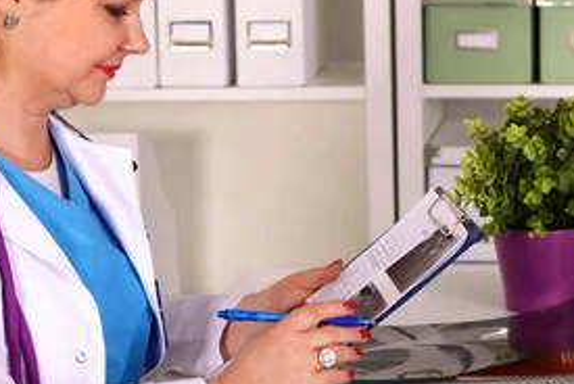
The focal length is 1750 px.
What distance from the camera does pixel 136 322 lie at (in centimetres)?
199

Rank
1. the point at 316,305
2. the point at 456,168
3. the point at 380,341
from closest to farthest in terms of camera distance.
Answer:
the point at 316,305 → the point at 380,341 → the point at 456,168

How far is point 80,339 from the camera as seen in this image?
1802 mm

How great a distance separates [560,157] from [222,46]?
3.17 ft

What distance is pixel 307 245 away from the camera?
330cm

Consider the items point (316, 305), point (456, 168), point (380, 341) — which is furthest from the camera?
point (456, 168)

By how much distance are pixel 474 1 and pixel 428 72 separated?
0.15 meters

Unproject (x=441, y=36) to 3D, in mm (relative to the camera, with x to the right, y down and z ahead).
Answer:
(267, -269, 3029)

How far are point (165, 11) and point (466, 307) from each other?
3.18 feet

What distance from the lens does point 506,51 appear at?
3.01 metres

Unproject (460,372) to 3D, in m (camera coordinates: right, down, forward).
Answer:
(0.19, 0.20, 1.90)

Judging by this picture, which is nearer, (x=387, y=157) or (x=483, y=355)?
(x=483, y=355)

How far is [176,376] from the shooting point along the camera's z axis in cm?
214

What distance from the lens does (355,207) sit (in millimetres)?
3261

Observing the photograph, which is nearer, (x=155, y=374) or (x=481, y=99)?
(x=155, y=374)

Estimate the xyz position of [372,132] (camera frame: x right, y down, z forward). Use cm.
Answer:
(15, -10, 306)

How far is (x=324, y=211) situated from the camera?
3276 millimetres

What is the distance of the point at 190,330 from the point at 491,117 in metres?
1.41

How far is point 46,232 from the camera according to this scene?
5.99 feet

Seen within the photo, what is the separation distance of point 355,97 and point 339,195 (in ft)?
0.85

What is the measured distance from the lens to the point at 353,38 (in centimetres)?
340

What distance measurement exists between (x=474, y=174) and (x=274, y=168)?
1.05m
